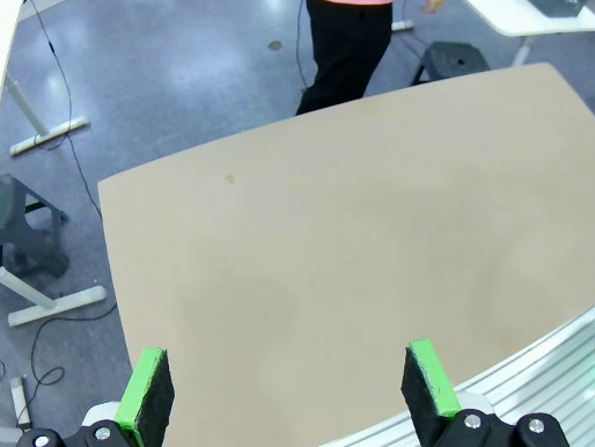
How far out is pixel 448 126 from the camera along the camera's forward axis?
853mm

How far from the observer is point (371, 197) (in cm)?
77.0

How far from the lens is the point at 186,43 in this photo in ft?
7.527

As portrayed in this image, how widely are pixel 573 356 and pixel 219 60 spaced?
215.5cm

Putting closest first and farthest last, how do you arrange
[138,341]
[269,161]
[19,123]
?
[138,341] < [269,161] < [19,123]

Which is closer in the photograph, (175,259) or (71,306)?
(175,259)

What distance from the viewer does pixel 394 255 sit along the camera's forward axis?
0.716 metres

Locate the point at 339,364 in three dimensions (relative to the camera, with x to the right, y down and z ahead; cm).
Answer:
(6.7, 21.9, 63.2)

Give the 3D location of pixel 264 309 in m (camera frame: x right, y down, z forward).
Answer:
(-0.053, 0.140, 0.673)

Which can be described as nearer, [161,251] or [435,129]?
[161,251]

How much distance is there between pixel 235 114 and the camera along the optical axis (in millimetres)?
2022

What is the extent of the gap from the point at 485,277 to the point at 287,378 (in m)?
0.387

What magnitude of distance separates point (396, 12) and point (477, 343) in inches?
94.37

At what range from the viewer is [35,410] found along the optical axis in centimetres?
135.3

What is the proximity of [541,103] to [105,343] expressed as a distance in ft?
5.505

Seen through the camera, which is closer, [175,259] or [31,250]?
[175,259]

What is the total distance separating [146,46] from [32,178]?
104.3cm

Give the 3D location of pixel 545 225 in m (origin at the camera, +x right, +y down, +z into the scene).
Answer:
(0.499, -0.001, 0.746)

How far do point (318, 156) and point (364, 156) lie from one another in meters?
0.089

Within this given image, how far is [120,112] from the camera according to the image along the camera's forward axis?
2.043m

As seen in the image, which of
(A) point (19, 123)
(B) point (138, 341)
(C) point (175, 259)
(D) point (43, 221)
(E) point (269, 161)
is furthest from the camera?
(A) point (19, 123)

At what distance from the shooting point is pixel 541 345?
0.767 metres

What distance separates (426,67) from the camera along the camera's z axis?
169.4 cm
